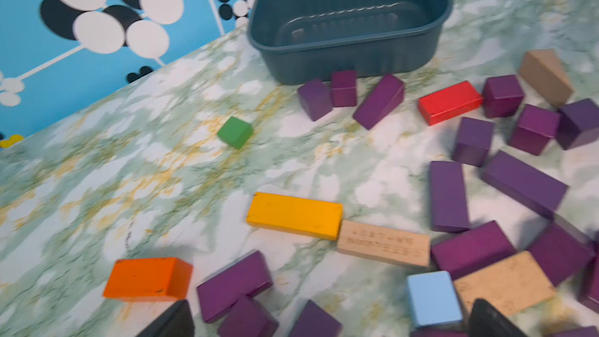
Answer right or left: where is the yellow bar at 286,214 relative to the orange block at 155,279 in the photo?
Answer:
right
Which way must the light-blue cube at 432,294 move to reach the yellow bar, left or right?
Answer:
left
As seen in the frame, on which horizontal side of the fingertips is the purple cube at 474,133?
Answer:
right
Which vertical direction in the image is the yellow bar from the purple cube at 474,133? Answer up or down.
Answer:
down
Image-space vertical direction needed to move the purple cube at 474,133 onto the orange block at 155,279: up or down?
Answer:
down
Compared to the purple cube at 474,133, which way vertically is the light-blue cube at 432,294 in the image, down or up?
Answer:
down
